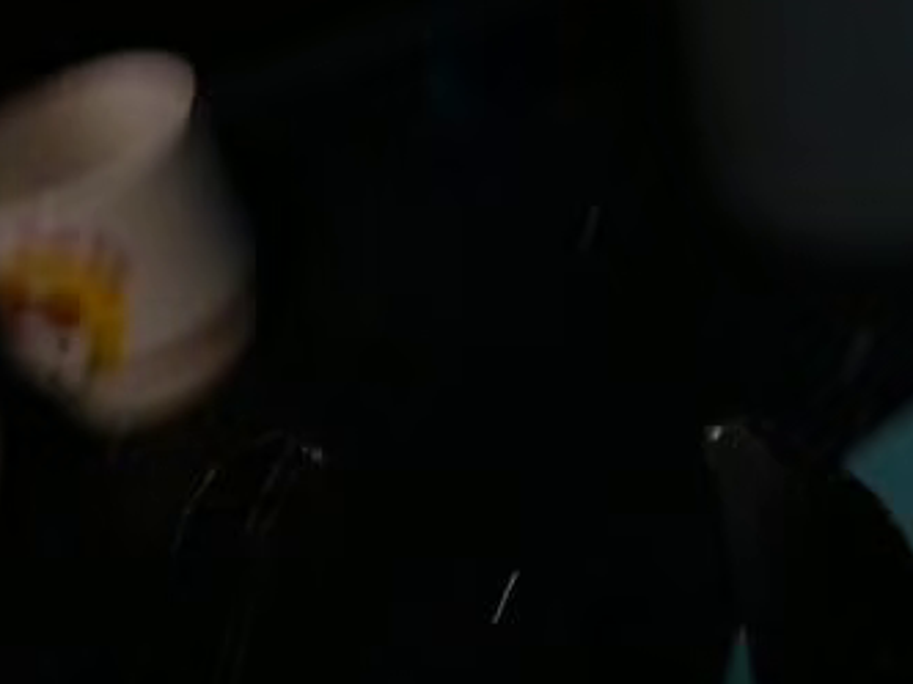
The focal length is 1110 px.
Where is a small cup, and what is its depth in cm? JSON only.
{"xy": [86, 210], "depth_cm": 29.4}
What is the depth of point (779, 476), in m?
0.093
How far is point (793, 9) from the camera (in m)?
0.274
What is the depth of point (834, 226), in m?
0.309
